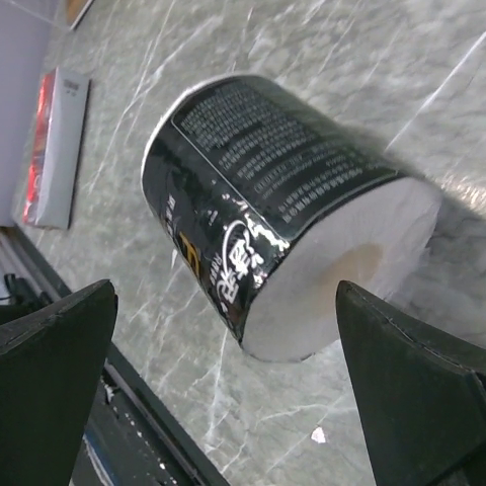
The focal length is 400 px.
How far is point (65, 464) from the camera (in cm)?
10.7
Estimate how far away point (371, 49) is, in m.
0.223
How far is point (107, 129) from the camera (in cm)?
45.3
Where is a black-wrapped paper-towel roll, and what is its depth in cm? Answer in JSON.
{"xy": [276, 210], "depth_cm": 12.9}
